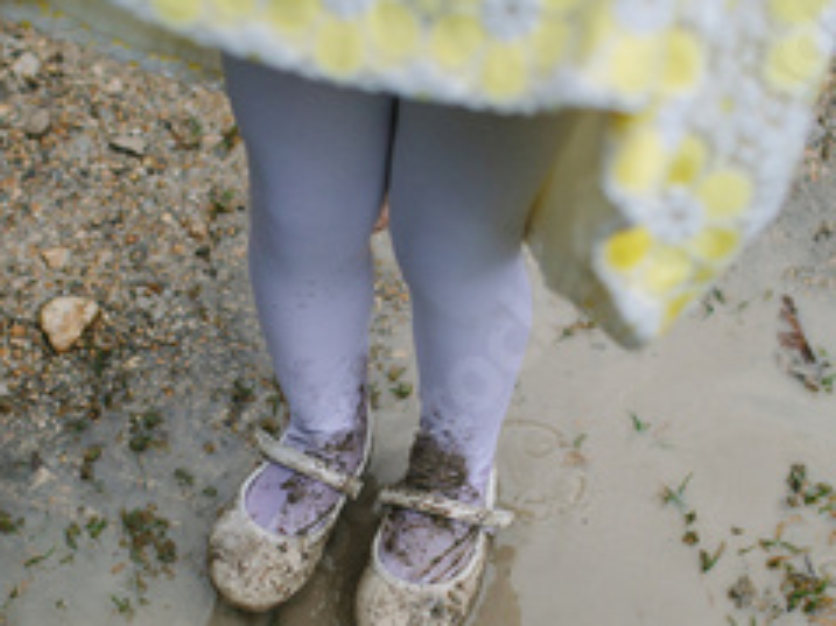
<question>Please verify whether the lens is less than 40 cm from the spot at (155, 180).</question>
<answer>no</answer>
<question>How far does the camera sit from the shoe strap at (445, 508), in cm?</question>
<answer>77.4</answer>
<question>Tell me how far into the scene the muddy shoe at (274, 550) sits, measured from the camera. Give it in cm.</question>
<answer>78.3</answer>
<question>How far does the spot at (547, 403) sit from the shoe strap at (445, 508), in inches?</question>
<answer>6.4</answer>
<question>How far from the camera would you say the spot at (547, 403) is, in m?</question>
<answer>0.901</answer>
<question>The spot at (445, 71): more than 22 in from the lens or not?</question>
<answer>no</answer>
